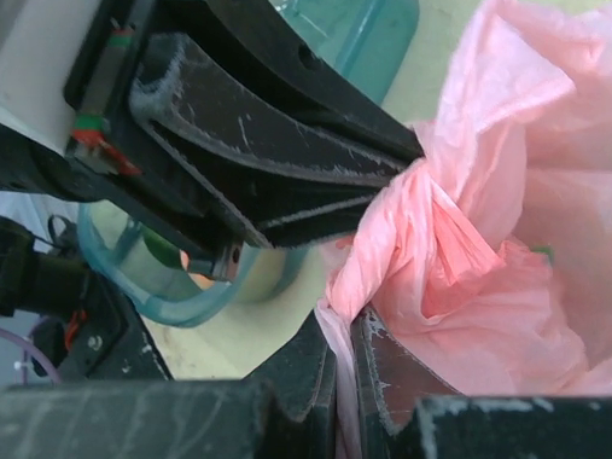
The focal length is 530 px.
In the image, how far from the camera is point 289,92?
0.510 feet

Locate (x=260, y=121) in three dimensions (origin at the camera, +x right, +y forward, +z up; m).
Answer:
(-0.012, 0.145, 0.030)

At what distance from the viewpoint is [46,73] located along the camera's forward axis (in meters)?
0.123

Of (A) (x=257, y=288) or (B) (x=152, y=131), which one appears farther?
(A) (x=257, y=288)

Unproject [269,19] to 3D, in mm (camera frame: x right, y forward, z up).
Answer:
(-10, 150, 60)

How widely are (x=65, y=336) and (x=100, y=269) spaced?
175mm

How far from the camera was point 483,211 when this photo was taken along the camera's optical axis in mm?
144

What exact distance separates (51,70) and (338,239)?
0.113m

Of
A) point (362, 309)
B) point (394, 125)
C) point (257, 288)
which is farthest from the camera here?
point (257, 288)

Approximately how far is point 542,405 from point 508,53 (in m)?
0.139

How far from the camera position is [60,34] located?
0.408 feet

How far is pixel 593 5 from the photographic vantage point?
0.335 m

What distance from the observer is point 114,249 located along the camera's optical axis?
0.478 metres

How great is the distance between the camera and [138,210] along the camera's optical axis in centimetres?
15.8

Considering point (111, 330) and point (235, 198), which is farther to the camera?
point (111, 330)

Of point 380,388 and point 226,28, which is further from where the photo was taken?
point 226,28

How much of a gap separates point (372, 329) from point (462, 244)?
38 mm

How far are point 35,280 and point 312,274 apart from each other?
29.8 centimetres

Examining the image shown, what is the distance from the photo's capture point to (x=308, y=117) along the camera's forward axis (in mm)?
162

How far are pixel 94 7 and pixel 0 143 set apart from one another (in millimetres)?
64

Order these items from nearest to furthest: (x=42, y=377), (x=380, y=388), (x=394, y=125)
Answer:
(x=380, y=388) < (x=394, y=125) < (x=42, y=377)

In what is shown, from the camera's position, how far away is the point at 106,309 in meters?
0.553

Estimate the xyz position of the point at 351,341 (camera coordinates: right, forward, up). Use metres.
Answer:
(0.009, 0.105, -0.022)
